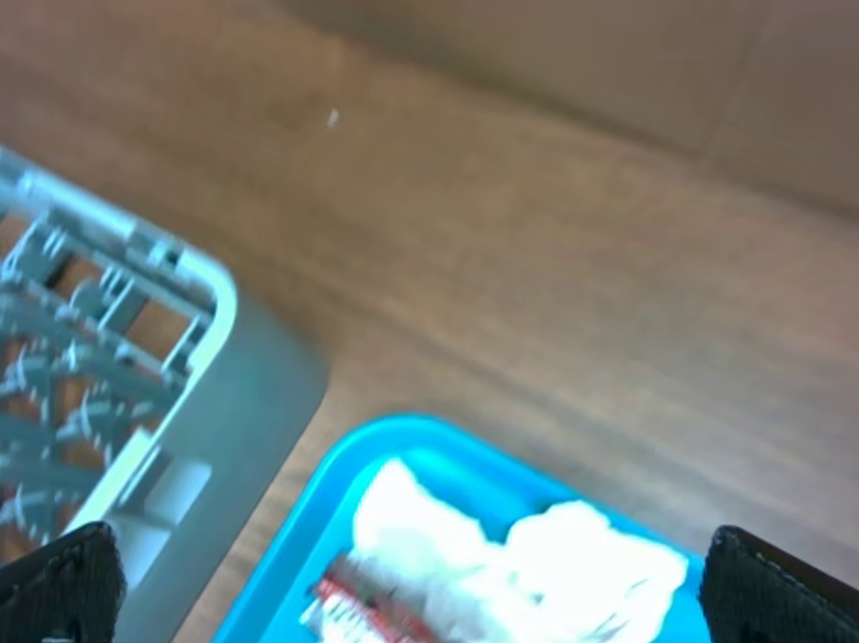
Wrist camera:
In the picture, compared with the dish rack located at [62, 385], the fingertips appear lower.
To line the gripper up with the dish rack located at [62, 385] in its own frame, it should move 207 mm to the left and 105 mm down.
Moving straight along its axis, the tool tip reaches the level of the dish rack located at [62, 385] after 241 mm.
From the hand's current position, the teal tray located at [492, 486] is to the right.
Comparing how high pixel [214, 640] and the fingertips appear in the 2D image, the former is lower.
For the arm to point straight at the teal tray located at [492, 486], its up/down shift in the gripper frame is 120 mm down.
